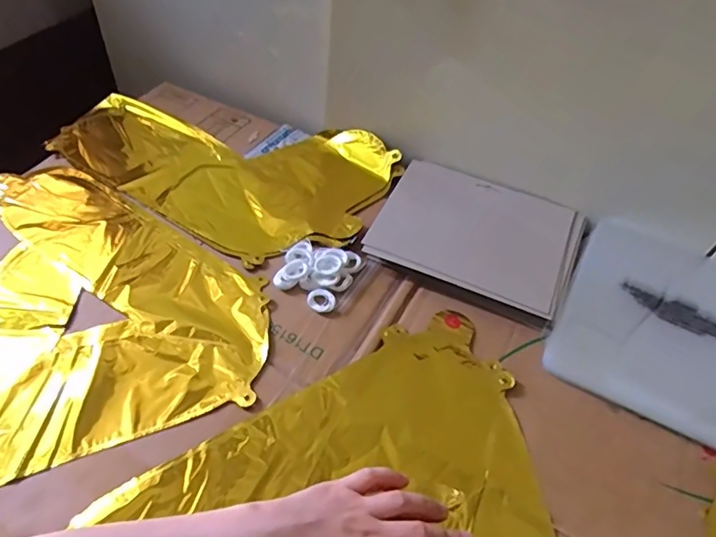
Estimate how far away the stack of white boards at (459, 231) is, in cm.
57.2
